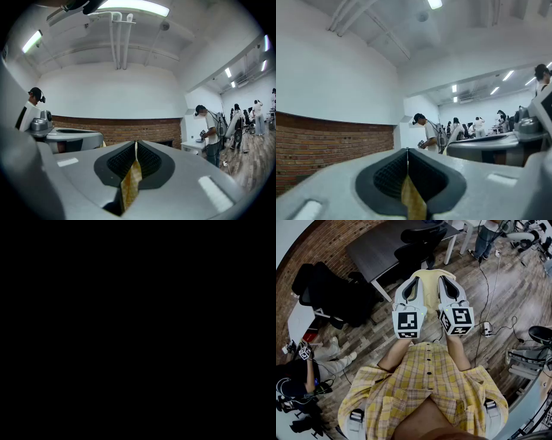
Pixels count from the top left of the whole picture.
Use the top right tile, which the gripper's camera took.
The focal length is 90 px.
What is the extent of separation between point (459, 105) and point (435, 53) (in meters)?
5.332

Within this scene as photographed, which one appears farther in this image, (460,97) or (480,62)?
(460,97)

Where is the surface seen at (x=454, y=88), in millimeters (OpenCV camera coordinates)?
(1869, -983, 3890)

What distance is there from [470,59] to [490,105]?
5771 mm

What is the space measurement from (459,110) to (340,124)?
6.906 m

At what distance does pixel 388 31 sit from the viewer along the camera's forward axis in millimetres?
1326

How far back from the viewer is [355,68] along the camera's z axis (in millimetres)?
1247

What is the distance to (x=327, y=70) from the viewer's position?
2.695 ft

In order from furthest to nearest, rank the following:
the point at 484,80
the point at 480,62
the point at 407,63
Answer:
the point at 484,80
the point at 407,63
the point at 480,62

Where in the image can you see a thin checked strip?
(414, 208)

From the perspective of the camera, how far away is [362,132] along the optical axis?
4.492 ft

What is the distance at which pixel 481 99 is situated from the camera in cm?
577.6

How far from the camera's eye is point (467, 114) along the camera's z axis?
6070 millimetres

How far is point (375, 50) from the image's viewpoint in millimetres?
1753

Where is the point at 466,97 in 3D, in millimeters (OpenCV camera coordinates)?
(3868, -854, 6036)

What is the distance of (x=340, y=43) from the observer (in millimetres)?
955

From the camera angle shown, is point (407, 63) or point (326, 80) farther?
point (407, 63)

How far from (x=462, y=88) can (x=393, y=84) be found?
4.440 m
